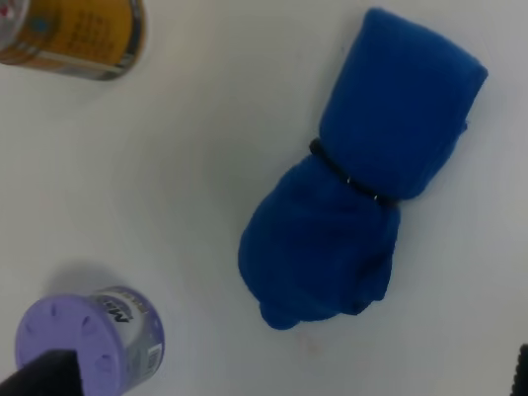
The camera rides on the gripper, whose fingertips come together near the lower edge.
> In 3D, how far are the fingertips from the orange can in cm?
The orange can sits 26.9 centimeters from the gripper's fingertips.
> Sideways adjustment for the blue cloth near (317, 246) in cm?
The left-right offset of the blue cloth with respect to the end effector is 1.3 centimeters to the right.
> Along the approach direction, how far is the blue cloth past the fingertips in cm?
For the fingertips to be even with the blue cloth, the arm must advance 15.1 centimeters.
